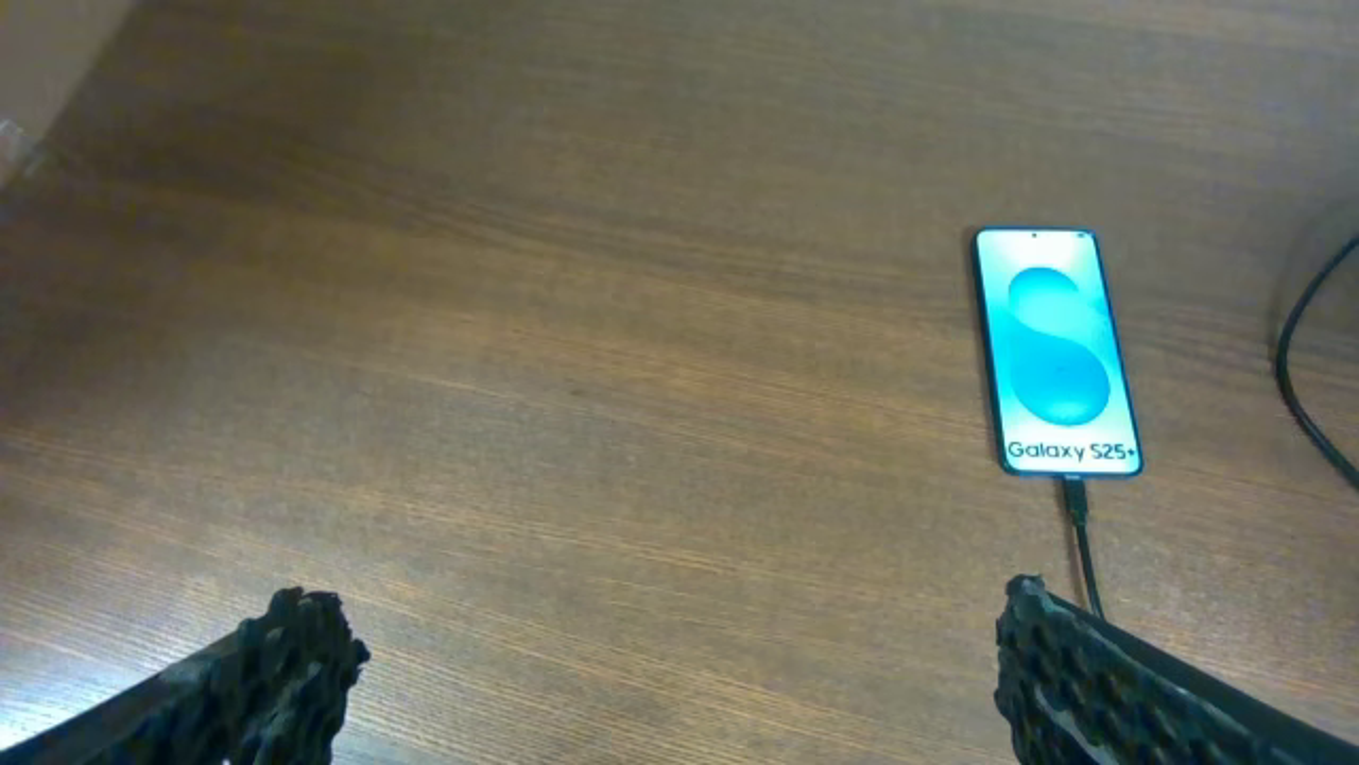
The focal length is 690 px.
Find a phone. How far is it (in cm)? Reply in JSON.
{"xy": [1054, 358], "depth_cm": 40.0}
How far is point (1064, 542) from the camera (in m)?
0.37
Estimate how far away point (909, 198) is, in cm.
45.0
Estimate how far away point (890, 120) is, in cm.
47.4
